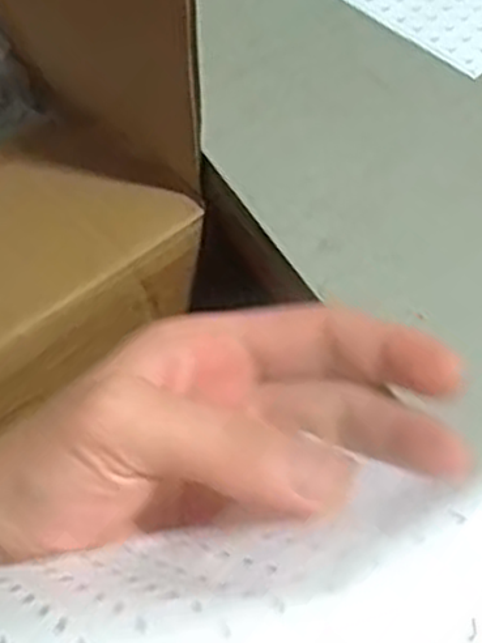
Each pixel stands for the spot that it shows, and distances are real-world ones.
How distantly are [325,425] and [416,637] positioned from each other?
0.334 feet

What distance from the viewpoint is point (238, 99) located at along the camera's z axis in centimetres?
46.8

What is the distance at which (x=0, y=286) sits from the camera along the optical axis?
1.540 ft

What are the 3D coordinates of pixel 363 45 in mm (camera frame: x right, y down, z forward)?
(66, -148, 490)

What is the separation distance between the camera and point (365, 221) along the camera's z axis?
0.42 metres

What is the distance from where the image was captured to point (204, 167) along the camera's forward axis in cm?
45.3

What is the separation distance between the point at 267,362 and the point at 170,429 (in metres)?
0.05

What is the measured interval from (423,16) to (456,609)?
14.94 inches

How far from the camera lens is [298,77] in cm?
47.8

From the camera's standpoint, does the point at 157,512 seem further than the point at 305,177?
No

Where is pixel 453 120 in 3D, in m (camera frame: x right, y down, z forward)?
(0.105, -0.099, 0.453)

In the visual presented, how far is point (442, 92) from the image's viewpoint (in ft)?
1.52

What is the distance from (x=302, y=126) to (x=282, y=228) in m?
0.07

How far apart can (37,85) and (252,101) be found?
0.607 ft

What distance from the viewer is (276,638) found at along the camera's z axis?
180mm

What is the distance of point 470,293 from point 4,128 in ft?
1.10

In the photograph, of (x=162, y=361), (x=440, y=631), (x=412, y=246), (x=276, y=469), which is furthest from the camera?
(x=412, y=246)

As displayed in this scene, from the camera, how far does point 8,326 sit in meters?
0.45

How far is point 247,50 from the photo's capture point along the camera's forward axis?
49.1 cm

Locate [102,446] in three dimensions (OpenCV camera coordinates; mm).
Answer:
(-36, 32, 245)

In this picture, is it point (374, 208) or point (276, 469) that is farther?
point (374, 208)

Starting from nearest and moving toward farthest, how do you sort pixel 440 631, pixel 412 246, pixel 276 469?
pixel 440 631 → pixel 276 469 → pixel 412 246

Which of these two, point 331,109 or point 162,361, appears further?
point 331,109
